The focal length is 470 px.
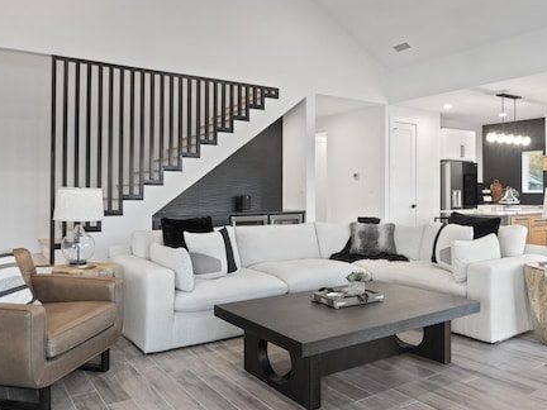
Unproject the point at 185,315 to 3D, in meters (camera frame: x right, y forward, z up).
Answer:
(-0.66, 3.56, -0.83)

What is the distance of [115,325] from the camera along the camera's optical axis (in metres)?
3.08

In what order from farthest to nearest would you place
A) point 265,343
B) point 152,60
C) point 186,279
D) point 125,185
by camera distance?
point 125,185
point 152,60
point 186,279
point 265,343

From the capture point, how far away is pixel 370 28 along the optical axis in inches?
270

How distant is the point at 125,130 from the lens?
6560 mm

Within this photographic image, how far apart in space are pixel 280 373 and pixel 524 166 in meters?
8.45

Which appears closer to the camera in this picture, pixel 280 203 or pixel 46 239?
pixel 46 239

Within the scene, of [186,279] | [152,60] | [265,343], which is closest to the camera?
[265,343]

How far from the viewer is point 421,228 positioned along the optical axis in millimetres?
4905

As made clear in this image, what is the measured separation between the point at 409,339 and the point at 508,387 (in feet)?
2.98

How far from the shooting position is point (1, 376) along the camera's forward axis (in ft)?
7.89

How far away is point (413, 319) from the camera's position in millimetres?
2852

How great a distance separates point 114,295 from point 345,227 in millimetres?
2891

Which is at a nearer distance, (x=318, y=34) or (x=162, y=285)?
(x=162, y=285)

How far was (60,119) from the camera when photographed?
643 centimetres

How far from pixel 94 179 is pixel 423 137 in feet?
17.7

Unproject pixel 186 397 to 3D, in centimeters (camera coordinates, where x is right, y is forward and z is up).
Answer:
(-50, 274, -110)

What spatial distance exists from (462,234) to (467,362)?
1320 mm

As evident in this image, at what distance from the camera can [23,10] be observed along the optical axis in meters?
4.62

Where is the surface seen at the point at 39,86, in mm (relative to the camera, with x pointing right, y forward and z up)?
(-3021, 5958, 1533)

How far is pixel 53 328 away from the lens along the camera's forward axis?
2.56m

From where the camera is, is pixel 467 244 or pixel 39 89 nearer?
pixel 467 244

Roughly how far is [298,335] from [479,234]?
2.49 meters
